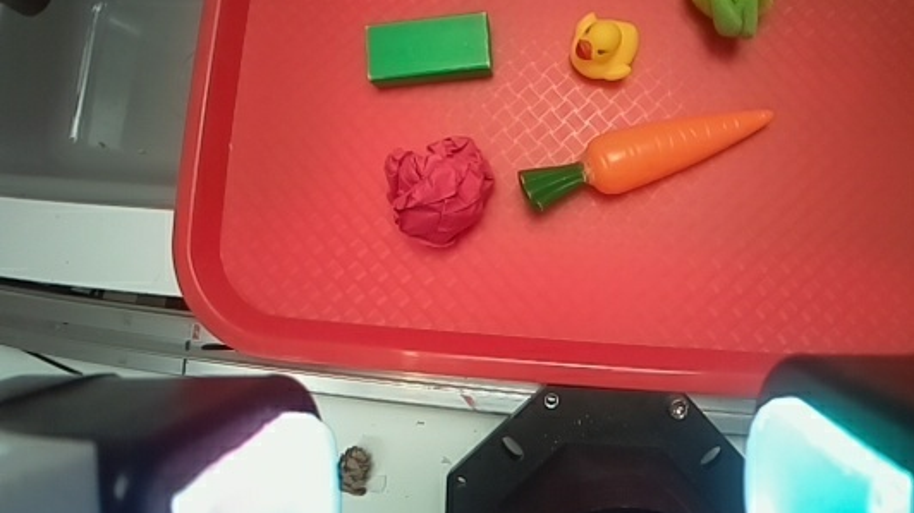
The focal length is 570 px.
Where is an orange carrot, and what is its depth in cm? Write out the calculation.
Position in the image: (655, 155)
Endpoints: (520, 187), (765, 126)
Apparent size = √((765 − 520)² + (187 − 126)²) = 252 px
Actual size ≈ 12.4 cm
Distance = focal length × actual size ÷ apparent size = 570 × 12.4 ÷ 252 = 28.0 cm
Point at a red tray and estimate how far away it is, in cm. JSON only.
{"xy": [239, 287], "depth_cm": 28.7}
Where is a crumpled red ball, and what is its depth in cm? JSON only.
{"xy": [437, 189], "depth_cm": 24.3}
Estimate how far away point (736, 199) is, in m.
0.278
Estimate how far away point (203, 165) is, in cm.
28.4
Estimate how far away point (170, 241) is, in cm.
27.8
